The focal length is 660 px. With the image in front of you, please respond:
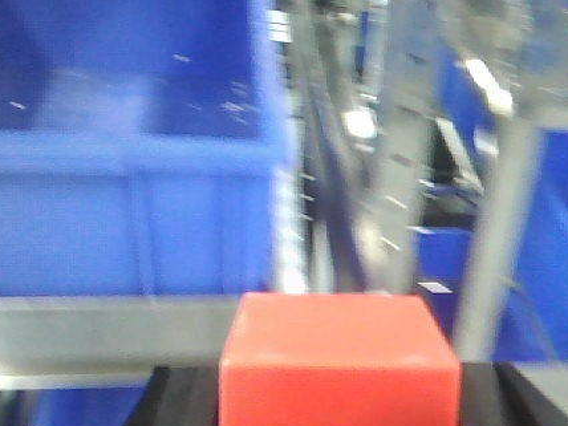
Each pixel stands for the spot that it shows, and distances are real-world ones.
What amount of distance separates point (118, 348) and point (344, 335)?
1.787 feet

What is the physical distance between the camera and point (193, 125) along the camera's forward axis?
0.84 meters

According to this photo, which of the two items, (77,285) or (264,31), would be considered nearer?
(77,285)

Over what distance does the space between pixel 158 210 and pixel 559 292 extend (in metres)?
0.58

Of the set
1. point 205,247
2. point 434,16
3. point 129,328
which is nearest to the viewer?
point 205,247

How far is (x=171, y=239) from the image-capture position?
0.54 metres

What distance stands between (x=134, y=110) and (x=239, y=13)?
0.584ft

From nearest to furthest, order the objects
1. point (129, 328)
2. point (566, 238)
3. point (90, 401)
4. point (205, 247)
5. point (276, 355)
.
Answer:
point (276, 355), point (205, 247), point (129, 328), point (566, 238), point (90, 401)

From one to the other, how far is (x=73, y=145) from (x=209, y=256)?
5.57 inches

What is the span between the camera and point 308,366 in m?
0.09

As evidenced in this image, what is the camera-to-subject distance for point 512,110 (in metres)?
0.59

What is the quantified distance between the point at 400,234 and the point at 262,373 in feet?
2.03

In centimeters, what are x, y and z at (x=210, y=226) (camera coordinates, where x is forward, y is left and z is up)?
(53.6, 5.9, -1.1)

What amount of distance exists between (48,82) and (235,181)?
0.46 meters

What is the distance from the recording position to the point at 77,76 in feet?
2.87

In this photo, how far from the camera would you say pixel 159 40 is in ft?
2.88

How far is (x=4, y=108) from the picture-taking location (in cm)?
79.5

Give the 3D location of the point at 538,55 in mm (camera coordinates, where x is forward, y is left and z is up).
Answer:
(565, -221, 138)

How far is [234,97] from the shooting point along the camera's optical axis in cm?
87.5

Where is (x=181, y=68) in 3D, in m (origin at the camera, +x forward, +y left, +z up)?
(0.868, 0.132, 0.187)

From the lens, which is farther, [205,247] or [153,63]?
[153,63]

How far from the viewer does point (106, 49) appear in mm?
868

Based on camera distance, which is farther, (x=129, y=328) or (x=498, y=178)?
(x=498, y=178)
